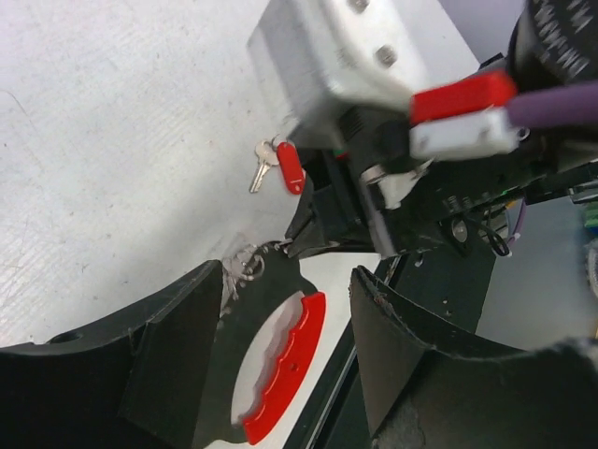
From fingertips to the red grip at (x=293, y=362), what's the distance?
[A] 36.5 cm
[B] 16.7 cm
B
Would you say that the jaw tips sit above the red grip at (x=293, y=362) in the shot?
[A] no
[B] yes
B
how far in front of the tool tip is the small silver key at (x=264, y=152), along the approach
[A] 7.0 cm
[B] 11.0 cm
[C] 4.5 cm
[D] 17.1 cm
D
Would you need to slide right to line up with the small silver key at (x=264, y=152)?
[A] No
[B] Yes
A
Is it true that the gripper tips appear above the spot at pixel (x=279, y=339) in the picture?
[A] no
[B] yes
B
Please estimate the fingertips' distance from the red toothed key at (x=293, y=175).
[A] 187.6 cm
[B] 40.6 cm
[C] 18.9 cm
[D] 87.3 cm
C
